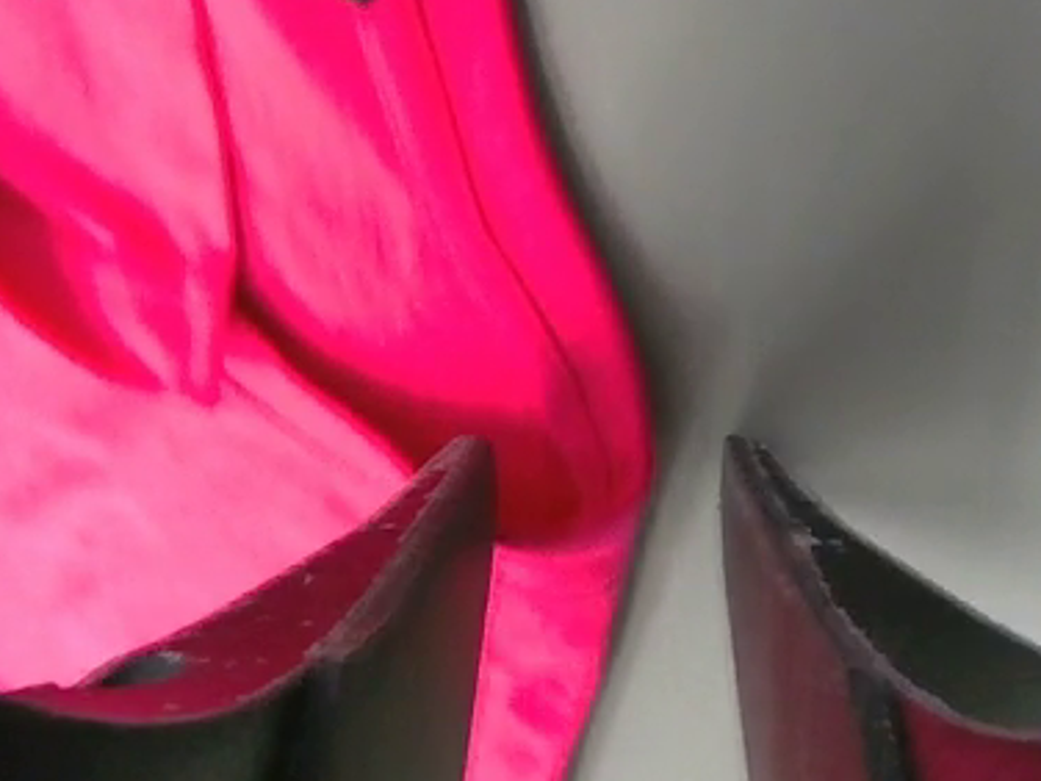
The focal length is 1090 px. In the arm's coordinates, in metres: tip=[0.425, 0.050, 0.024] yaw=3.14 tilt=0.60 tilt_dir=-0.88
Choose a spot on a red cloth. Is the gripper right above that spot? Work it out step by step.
Red cloth: pixel (150, 239)
Where the gripper would land: (618, 444)
Error right in the image: about -0.079 m
Error up in the image: about 0.019 m
Image right, in the arm's axes = (cos(yaw), sin(yaw)) = (cos(3.14), sin(3.14)) = (-1.000, 0.002)
Image up, in the arm's axes = (-sin(yaw), cos(yaw)) = (-0.002, -1.000)
Move = error right * image right + error up * image up = -0.079 * (-1.000, 0.002) + 0.019 * (-0.002, -1.000) = (0.079, -0.019) m
Goal = tip + move = (0.425, 0.050) + (0.079, -0.019) = (0.504, 0.031) m
Length of the move = sqrt(0.079^2 + (-0.019)^2) = 0.081 m
Lined up (within 0.02 m)? 0.081 >= 0.02, so no
